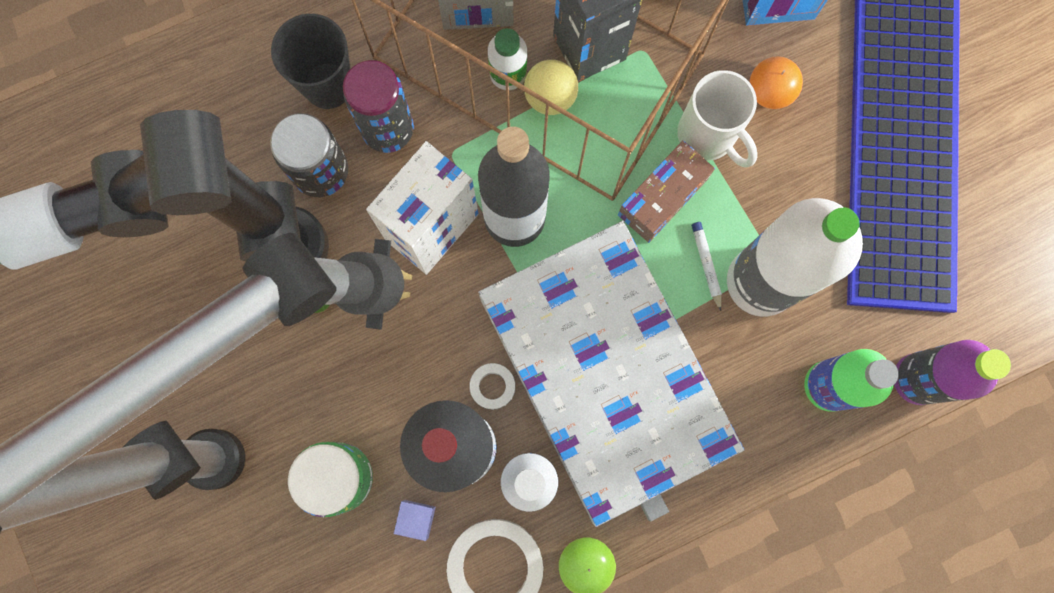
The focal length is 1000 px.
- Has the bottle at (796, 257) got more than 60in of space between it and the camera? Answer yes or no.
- no
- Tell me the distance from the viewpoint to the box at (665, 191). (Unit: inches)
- 46.9in
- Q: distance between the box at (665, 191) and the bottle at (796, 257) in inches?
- 9.9in
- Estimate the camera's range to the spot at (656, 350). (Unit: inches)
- 45.5in
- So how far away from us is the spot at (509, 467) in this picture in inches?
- 41.2in
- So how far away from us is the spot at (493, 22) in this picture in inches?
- 49.7in
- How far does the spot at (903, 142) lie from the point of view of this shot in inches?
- 48.9in
